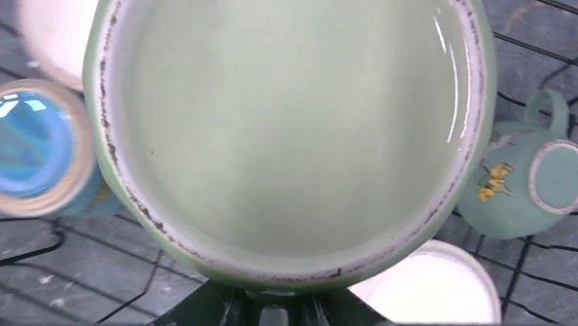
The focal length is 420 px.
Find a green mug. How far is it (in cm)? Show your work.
Pixel: (515, 187)
Endpoints: (465, 219), (570, 140)
Size in pixels = sqrt((570 - 465)**2 + (219 - 140)**2) = 131 px
Actual size ~ 8.9 cm
Depth = focal length * actual size / size in pixels = 420 * 8.9 / 131 = 28.5 cm
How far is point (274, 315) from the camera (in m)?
0.101
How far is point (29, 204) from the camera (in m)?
0.248
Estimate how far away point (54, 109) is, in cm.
24.7
